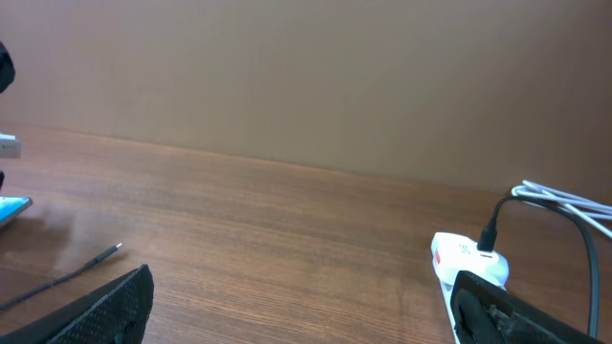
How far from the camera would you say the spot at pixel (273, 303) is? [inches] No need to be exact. Somewhere near 12 inches.
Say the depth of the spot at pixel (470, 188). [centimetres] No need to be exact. It's 60 centimetres away.
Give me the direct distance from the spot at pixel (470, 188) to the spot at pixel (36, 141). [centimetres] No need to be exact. That's roughly 89 centimetres.
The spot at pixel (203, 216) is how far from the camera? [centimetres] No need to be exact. Roughly 45 centimetres.
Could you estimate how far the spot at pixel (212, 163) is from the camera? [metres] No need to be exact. I'd say 0.61 metres.
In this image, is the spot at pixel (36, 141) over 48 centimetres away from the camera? Yes.
